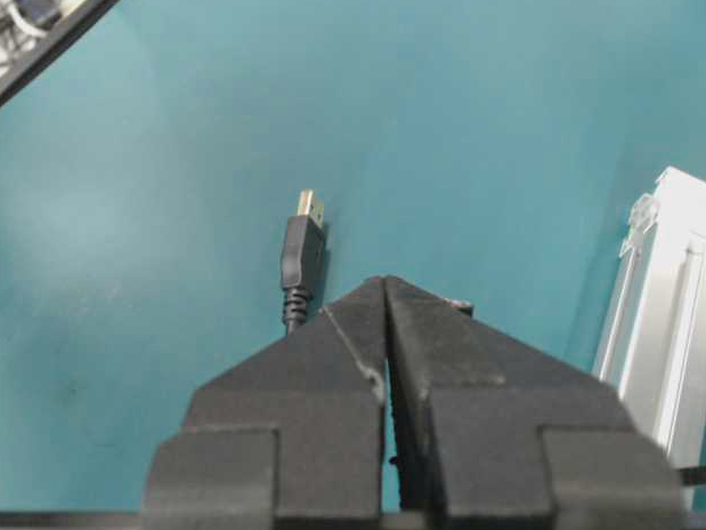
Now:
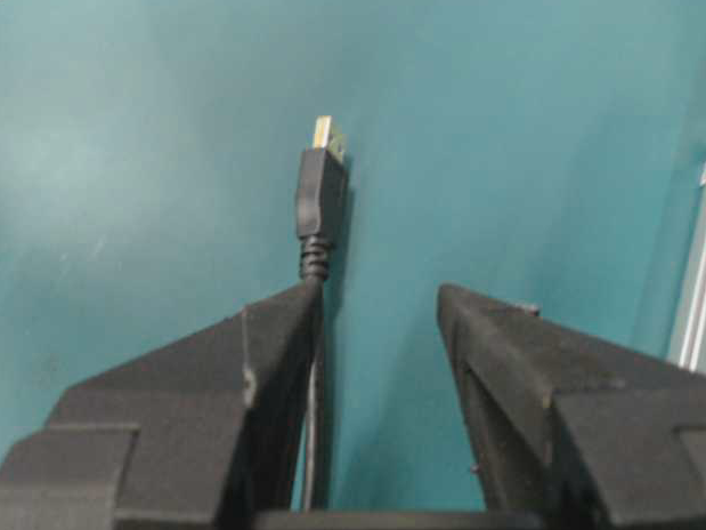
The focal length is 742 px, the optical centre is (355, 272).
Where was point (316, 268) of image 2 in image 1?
[297, 315]
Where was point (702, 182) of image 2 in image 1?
[620, 255]
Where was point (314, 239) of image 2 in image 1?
[295, 290]
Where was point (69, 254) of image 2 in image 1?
[88, 297]
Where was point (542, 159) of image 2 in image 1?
[487, 232]
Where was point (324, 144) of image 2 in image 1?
[307, 212]
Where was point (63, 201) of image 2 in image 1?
[85, 253]
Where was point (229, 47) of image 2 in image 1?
[228, 129]
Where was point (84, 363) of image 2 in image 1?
[100, 389]
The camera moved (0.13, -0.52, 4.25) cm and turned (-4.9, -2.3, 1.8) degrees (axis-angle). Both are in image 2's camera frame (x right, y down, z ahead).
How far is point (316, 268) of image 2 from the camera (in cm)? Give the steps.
Same point in image 1: (297, 315)
Lens distortion: small
Without the rotation = (297, 315) rotated by (4.9, 2.3, -1.8) degrees = (327, 253)
Disparity in y = 253 - 268 = -15 px
Pixels from centre = 253 - 272 = -19 px
Depth = (focal length * move down - pixels from centre * move ahead) / disparity = (742 * (-0.52) - (-19) * 4.25) / (-15) = (-385.84 - (-80.75)) / (-15) = -305.09 / (-15) = 20.3 cm
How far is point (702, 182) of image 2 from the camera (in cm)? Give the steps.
Same point in image 1: (620, 255)
Lens distortion: small
Without the rotation = (620, 255) rotated by (4.9, 2.3, -1.8) degrees = (654, 181)
Disparity in x = 654 - 702 = -48 px
Pixels from centre = 654 - 355 = 299 px
Depth = (focal length * move right - pixels from centre * move ahead) / disparity = (742 * 0.13 - 299 * 4.25) / (-48) = (96.46 - 1270.75) / (-48) = -1174.29 / (-48) = 24.5 cm
